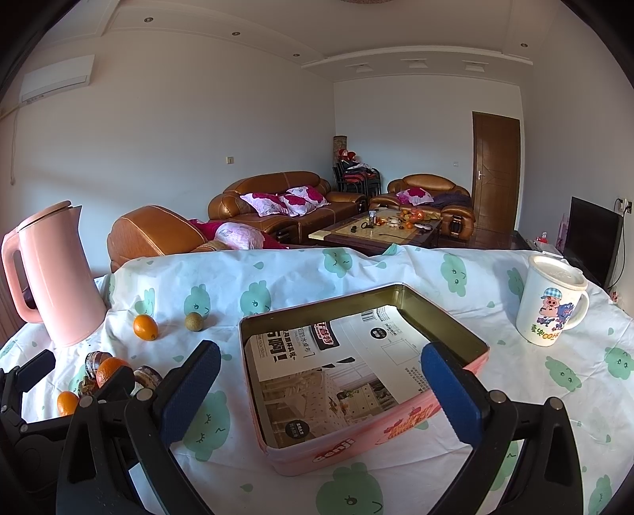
> Next: the surface at <318, 239> or the surface at <476, 176>, which is closer to the camera? Tell me briefly.
The surface at <318, 239>.
> Need to know the nearer one: the surface at <266, 359> or the surface at <326, 126>. Tell me briefly.
That's the surface at <266, 359>.
> Give me the depth of the surface at <457, 331>. Tell me briefly.
It's roughly 0.210 m from the lens.
